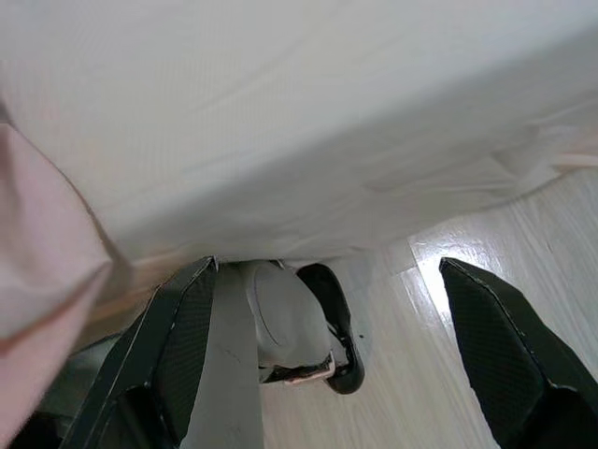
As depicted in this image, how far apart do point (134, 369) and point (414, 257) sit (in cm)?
57.5

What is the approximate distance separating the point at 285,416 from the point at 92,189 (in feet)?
1.71

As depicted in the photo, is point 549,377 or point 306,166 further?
point 306,166

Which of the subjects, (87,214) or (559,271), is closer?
(87,214)

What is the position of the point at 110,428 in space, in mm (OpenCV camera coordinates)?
(-31, 34, 62)

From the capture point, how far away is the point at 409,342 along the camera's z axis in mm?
580

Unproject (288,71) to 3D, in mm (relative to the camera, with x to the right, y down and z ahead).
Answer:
(-5, -63, 162)

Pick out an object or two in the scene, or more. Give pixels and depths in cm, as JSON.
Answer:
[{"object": "pale wooden floor", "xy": [426, 374], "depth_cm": 56.8}]

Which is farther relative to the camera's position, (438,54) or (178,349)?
(438,54)

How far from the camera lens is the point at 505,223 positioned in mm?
597

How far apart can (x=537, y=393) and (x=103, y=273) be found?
16.1 centimetres

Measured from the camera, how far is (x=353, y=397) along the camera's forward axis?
0.58m

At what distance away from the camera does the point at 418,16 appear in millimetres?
160

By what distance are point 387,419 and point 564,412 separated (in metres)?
0.58

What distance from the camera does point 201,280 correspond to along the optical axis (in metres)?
0.10

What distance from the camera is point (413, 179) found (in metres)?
0.24

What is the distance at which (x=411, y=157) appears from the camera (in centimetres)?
20.5

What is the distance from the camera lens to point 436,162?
224 mm
